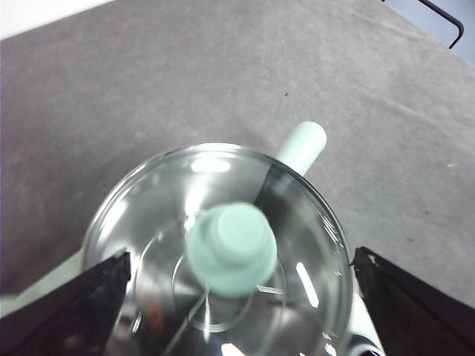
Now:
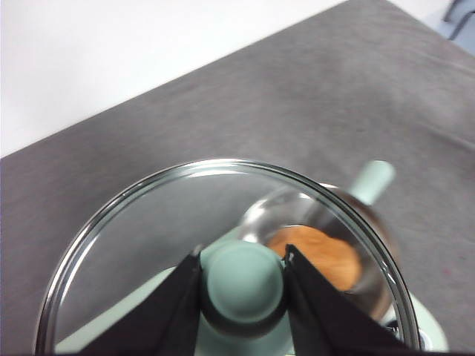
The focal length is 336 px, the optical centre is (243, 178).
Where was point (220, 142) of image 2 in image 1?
[104, 109]
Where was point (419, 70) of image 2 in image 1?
[348, 28]
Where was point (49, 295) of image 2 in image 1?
moved
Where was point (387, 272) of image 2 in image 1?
moved
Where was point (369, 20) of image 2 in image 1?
out of view
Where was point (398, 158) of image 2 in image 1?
[330, 126]
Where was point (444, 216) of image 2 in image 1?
[385, 191]
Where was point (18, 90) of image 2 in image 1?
out of view
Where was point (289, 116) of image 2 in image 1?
[200, 77]
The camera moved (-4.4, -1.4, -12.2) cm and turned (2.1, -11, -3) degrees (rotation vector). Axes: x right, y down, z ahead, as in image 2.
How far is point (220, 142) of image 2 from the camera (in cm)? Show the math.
Match in image 1: (104, 109)
Lens distortion: small
Without the rotation = (104, 109) rotated by (-2.1, 11, 3) degrees = (179, 120)
Shift in x = 179 - 220 = -41 px
Pixels from centre = 179 - 243 = -64 px
Depth = (focal length * move right - pixels from centre * move ahead) / shift = (336 * (-4.4) - (-64) * (-12.2)) / (-41) = (-1478.4 - 780.8) / (-41) = -2259.2 / (-41) = 55.1 cm
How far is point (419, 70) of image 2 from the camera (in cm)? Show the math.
Match in image 1: (348, 28)
Lens distortion: small
Without the rotation = (348, 28) rotated by (-2.1, 11, 3) degrees = (430, 38)
Shift in y = 38 - 70 = -32 px
Pixels from centre = 38 - 178 = -140 px
Depth = (focal length * move down - pixels from centre * move ahead) / shift = (336 * (-1.4) - (-140) * (-12.2)) / (-32) = (-470.4 - 1708) / (-32) = -2178.4 / (-32) = 68.1 cm
